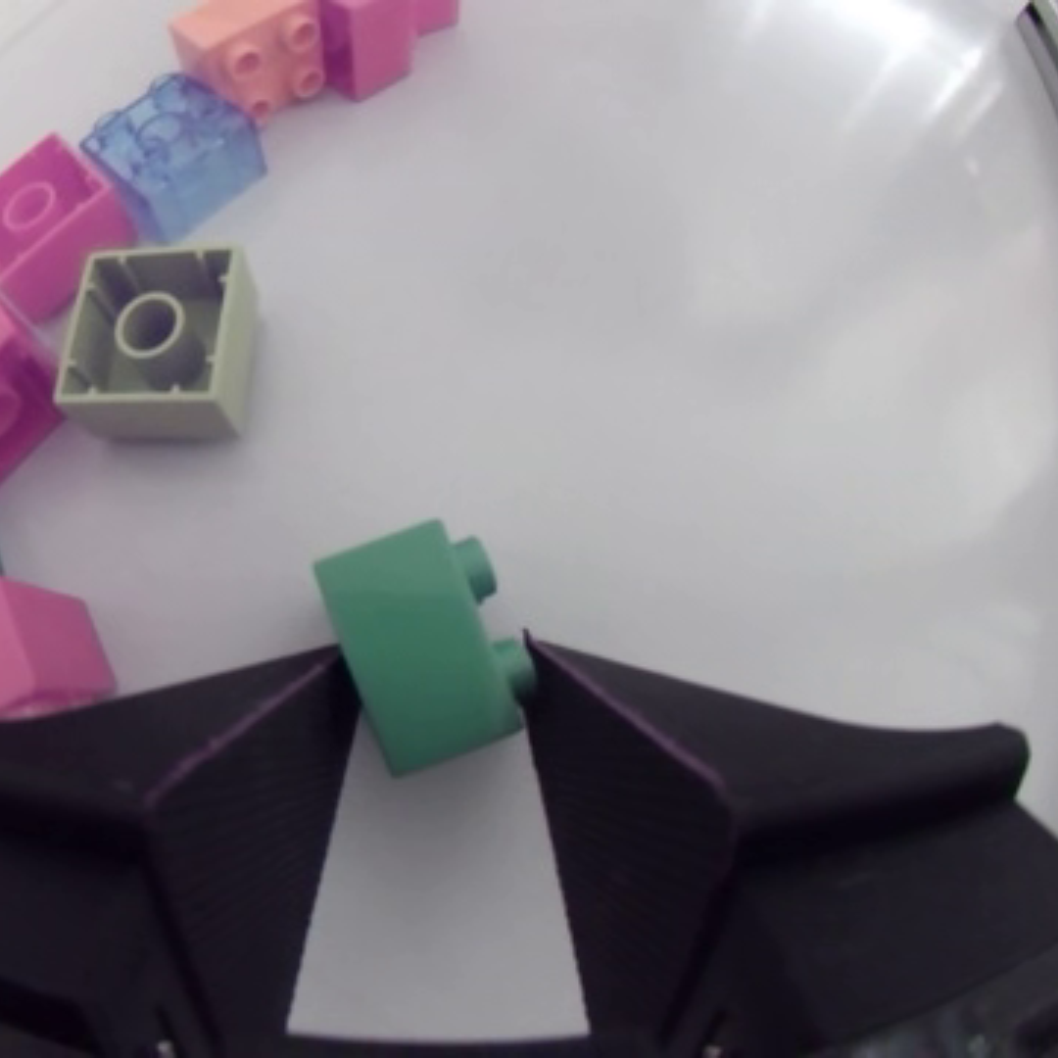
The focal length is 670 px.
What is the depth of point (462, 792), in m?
0.11
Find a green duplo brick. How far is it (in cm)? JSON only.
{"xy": [415, 624], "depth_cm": 8.6}
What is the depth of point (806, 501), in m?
0.13
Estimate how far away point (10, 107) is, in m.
0.15
